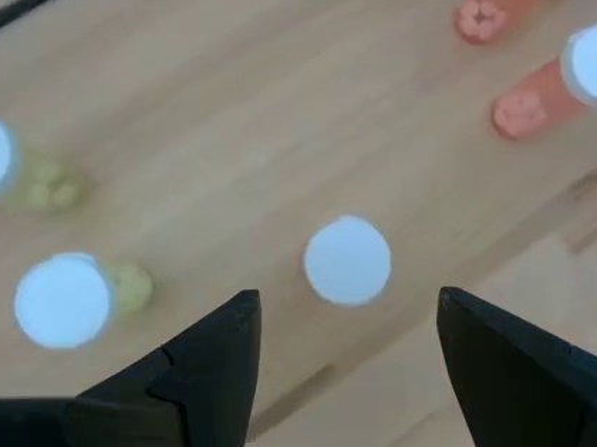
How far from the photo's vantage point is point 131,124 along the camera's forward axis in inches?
7.71

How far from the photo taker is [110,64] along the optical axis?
7.74 inches

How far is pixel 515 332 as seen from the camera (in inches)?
3.06

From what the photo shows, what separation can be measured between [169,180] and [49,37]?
0.258 ft

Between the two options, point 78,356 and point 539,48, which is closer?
point 78,356

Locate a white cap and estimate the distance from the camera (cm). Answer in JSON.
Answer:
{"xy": [347, 260], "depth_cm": 13.5}

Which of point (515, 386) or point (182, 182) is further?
point (182, 182)

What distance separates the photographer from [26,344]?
18.7 cm

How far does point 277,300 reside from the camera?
0.643ft

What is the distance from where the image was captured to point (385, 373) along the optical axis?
9.54 inches

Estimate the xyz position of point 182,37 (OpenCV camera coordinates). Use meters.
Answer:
(-0.050, -0.080, 0.200)

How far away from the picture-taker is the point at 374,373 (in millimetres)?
242

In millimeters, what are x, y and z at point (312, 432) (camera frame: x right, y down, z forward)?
(7, 109, 237)

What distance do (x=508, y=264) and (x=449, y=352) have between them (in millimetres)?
176

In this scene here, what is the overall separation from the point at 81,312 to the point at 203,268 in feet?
0.220

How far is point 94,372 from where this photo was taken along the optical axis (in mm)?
188

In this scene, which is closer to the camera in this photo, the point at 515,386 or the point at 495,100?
the point at 515,386

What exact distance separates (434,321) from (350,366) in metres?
0.052
